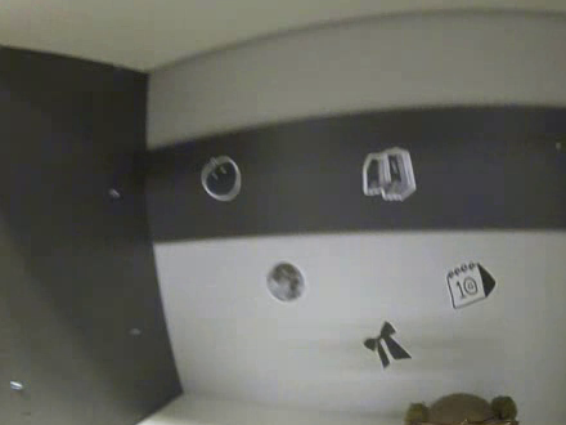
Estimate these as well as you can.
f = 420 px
Between the surface at <353, 28> and the surface at <174, 124>, the one that lies farther from the camera is the surface at <174, 124>.
Of the surface at <400, 8> and the surface at <552, 141>, the one in front from the camera's view is the surface at <552, 141>.
The surface at <48, 368> is at a depth of two hundred eighty-seven millimetres.
The estimated depth of the surface at <495, 214> from the camera is two hundred ninety-four millimetres.
The depth of the surface at <488, 133> is two hundred ninety-seven millimetres.
The actual distance between the surface at <552, 141> and the surface at <174, 124> is close to three hundred sixty-two millimetres.
The surface at <353, 28> and the surface at <488, 133> are one hundred sixty-six millimetres apart.
